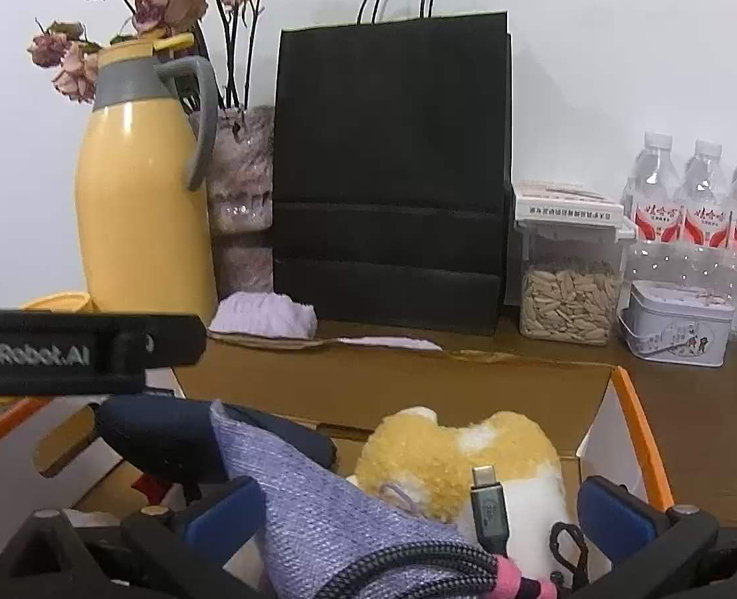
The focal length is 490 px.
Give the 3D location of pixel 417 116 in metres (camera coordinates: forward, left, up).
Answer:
(0.468, -0.044, 0.183)

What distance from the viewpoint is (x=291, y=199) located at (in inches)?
21.37

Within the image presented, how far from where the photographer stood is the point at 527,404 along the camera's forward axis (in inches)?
11.23

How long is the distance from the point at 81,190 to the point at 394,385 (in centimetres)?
35.8

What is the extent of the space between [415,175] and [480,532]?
384 mm

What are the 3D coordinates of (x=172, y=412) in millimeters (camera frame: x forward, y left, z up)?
(202, 87, -47)

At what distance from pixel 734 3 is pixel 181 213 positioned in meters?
0.66

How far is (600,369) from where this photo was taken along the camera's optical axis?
265 mm

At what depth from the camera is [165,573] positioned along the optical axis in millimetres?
66

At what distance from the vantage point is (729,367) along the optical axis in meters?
0.41

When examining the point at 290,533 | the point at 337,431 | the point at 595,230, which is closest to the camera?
the point at 290,533

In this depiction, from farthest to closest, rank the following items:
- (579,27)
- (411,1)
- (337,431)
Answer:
1. (411,1)
2. (579,27)
3. (337,431)

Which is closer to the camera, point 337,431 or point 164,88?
point 337,431

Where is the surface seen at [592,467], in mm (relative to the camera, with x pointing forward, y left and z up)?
(254, -129, -95)

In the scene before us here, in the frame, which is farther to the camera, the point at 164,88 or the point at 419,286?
the point at 419,286

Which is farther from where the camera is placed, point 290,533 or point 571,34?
point 571,34

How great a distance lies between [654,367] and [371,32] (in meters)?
0.44

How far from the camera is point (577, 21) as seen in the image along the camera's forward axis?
475 mm

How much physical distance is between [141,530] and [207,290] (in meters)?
0.43

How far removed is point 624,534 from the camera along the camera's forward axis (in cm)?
9.4

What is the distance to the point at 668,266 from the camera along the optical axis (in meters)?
0.47

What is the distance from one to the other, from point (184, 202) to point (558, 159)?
1.343 ft

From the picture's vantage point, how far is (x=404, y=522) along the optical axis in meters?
0.16
